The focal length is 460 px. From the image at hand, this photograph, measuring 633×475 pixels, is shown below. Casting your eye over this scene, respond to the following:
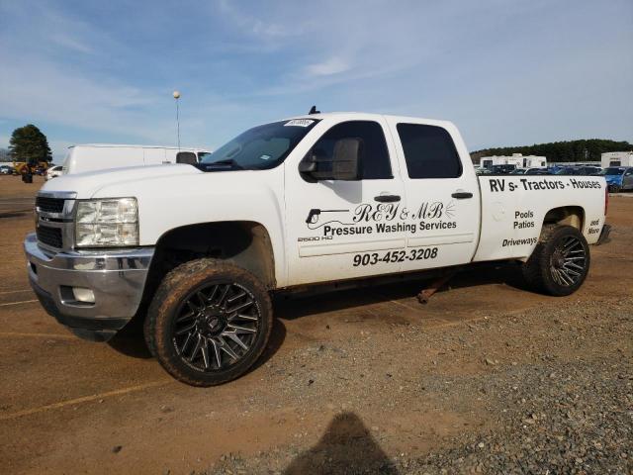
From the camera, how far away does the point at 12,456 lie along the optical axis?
99.7 inches

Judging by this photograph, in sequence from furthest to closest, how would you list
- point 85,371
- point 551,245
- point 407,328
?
point 551,245 > point 407,328 > point 85,371

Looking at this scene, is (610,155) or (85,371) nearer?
(85,371)

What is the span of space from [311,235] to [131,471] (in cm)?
202

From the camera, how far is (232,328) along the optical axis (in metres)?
3.40

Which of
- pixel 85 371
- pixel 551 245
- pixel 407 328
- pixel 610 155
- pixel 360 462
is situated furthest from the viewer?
pixel 610 155

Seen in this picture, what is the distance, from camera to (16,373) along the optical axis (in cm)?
352

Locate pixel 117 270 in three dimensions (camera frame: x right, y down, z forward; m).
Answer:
(-1.27, 0.21, 2.96)

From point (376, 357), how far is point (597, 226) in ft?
12.5

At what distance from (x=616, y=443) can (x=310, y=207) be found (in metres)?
2.46

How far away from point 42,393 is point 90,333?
22.8 inches

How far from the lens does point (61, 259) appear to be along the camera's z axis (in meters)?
3.00

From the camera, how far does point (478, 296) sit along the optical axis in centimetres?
566

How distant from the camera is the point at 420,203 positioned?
4297mm

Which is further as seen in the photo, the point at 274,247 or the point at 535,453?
the point at 274,247

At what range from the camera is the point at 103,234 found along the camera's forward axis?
118 inches

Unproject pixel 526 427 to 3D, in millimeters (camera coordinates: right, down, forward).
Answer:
(1229, 1113, 2719)

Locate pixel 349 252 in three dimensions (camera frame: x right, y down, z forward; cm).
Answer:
(28, 13, 395)

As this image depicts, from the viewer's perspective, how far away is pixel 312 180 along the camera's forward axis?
12.2 ft

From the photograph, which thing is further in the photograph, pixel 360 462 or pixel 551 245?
pixel 551 245

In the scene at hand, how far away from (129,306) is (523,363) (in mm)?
2947

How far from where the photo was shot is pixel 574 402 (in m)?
2.98

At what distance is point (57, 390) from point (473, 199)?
156 inches
